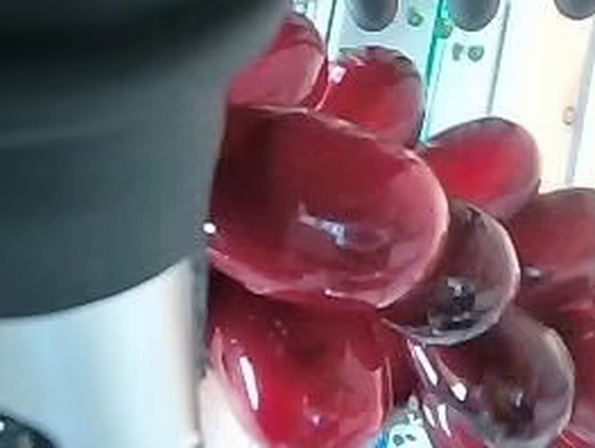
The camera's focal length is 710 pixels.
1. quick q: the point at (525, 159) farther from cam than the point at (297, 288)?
yes
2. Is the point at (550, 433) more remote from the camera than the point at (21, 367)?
yes
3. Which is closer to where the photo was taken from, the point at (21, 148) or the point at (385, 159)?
the point at (21, 148)
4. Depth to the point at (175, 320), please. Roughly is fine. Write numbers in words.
seven centimetres
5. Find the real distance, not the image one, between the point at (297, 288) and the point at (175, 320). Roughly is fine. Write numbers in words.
three centimetres
